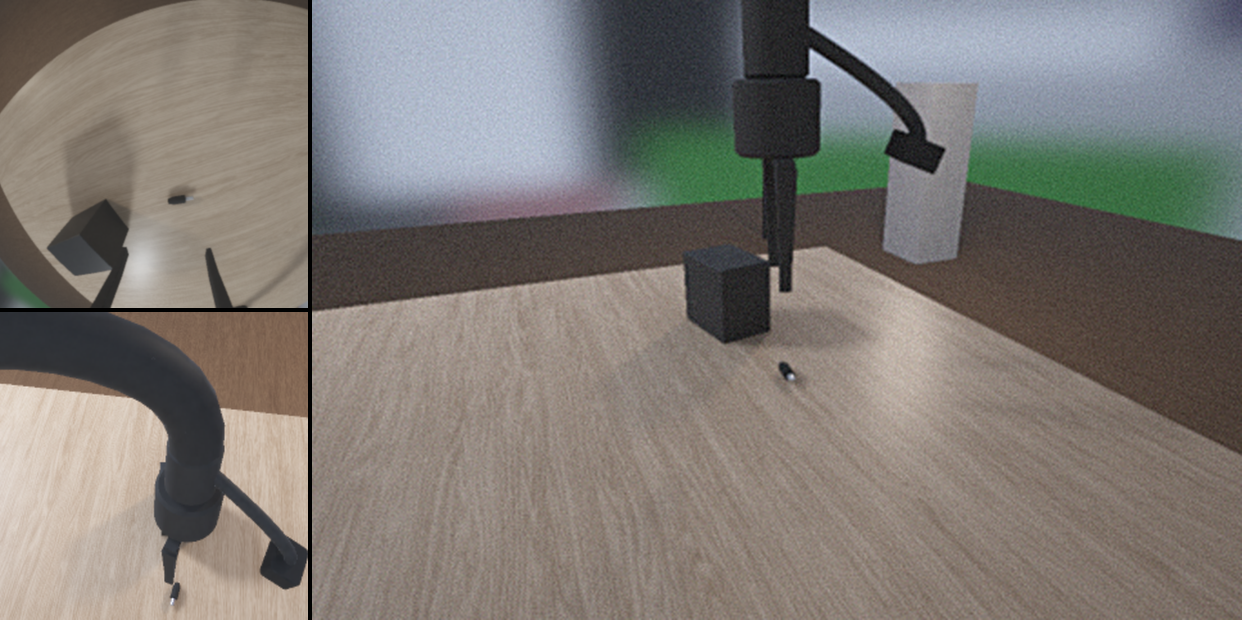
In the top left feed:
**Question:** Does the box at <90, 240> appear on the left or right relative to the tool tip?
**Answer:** Left, no doubt.

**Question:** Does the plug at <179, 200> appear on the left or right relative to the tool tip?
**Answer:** Right, no doubt.

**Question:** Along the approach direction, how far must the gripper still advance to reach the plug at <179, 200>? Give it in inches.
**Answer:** The plug at <179, 200> is 3 inches ahead.

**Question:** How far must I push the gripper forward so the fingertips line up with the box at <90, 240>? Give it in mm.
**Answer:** I'd say 17 millimetres.

